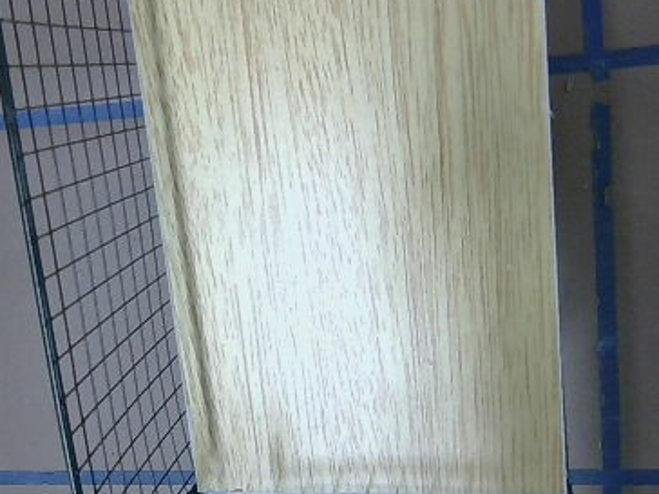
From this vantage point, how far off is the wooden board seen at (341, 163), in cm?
About 33.5 cm
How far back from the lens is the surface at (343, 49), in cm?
About 32.3 cm
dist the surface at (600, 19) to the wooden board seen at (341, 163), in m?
About 0.189 m
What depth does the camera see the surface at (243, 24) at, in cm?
About 32.3 cm
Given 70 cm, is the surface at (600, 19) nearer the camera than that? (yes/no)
Yes
